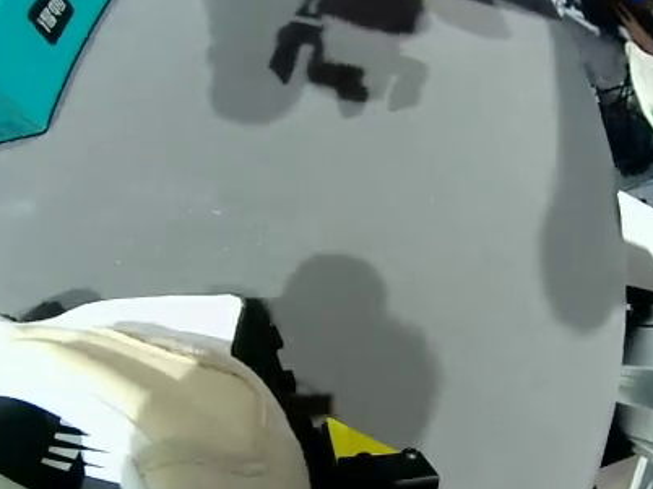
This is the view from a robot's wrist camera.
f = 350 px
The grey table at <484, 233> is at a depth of 26.1 centimeters.
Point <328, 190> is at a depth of 25.3 centimeters.
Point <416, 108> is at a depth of 27.6 centimeters.
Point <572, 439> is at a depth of 23.5 centimeters.
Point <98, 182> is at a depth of 23.6 centimeters.
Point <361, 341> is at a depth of 23.5 centimeters.
